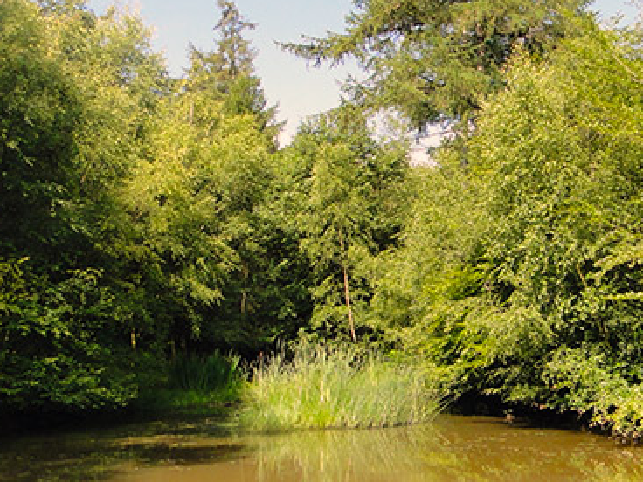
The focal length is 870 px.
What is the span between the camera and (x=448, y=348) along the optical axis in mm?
16075

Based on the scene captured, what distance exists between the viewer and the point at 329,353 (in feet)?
68.5

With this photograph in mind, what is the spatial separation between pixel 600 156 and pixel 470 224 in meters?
2.51

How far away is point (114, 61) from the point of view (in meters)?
21.2

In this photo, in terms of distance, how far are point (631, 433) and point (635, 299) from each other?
1999 mm

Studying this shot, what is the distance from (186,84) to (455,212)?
1613 centimetres

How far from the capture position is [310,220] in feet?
71.5

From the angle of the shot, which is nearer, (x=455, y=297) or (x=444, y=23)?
(x=455, y=297)

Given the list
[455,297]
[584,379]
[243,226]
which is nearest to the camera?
[584,379]

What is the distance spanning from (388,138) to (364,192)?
1898 mm

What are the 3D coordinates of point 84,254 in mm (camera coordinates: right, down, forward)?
(-4230, 227, 16394)

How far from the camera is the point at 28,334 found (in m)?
15.1

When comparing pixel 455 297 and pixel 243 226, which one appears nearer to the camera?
pixel 455 297

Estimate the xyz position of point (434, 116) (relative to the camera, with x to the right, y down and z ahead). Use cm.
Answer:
(308, -341, 2359)

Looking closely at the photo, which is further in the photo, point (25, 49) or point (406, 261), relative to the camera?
point (406, 261)

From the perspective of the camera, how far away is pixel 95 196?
653 inches

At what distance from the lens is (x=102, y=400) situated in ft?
52.5

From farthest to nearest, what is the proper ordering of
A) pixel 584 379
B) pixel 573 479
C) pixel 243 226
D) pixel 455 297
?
pixel 243 226
pixel 455 297
pixel 584 379
pixel 573 479

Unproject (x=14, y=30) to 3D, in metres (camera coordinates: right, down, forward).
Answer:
(-4.78, -3.32, 14.31)

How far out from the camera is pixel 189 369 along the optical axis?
20.9 m

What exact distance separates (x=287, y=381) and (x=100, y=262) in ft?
13.7

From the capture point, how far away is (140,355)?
17.9 metres

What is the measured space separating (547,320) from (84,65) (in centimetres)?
991
